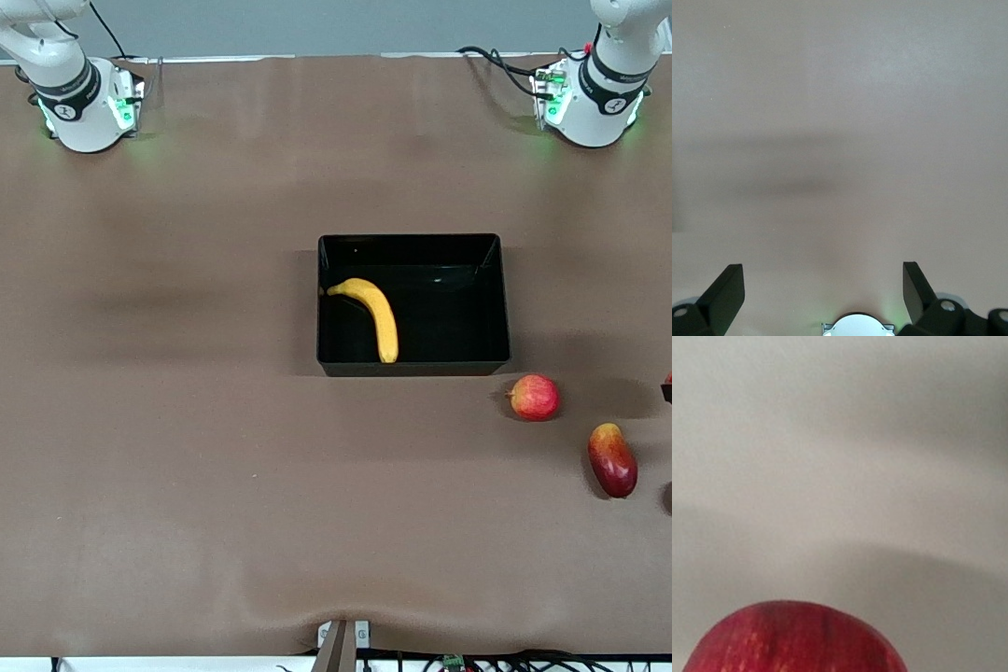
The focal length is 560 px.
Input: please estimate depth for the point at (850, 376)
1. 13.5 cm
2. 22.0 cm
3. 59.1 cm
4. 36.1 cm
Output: 2. 22.0 cm
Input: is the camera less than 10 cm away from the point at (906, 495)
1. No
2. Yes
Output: 1. No
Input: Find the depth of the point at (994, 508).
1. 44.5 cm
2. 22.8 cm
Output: 2. 22.8 cm
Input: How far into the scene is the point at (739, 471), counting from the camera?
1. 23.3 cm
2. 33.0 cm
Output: 1. 23.3 cm
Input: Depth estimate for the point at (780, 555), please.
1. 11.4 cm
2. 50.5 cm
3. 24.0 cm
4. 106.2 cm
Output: 3. 24.0 cm
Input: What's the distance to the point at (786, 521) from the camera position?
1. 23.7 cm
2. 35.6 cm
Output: 1. 23.7 cm
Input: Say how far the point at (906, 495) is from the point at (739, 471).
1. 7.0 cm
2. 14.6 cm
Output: 1. 7.0 cm
